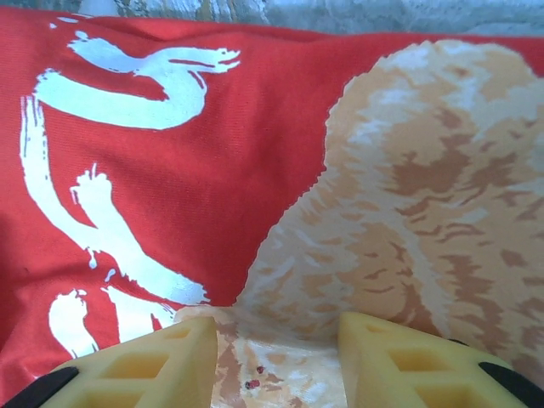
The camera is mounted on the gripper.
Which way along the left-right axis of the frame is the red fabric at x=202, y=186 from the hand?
Left.

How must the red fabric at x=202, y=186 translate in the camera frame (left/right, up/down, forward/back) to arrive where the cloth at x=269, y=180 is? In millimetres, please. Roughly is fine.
Right 17mm, up 1mm and back 1mm.

